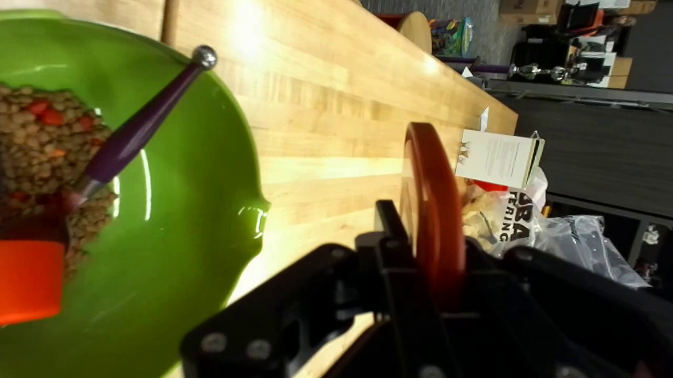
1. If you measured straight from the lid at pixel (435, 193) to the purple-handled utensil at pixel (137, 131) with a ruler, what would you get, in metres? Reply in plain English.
From the lid at pixel (435, 193) to the purple-handled utensil at pixel (137, 131) it is 0.148 m.
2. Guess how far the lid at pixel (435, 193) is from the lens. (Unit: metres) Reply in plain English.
The lid at pixel (435, 193) lies at roughly 0.115 m from the camera.
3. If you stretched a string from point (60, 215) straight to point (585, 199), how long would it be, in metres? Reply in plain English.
The distance from point (60, 215) to point (585, 199) is 1.894 m.
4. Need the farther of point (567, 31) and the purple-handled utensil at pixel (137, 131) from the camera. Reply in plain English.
Between point (567, 31) and the purple-handled utensil at pixel (137, 131), the more distant from the lens is point (567, 31).
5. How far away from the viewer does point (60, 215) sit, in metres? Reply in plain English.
The range from the camera to point (60, 215) is 0.209 m.
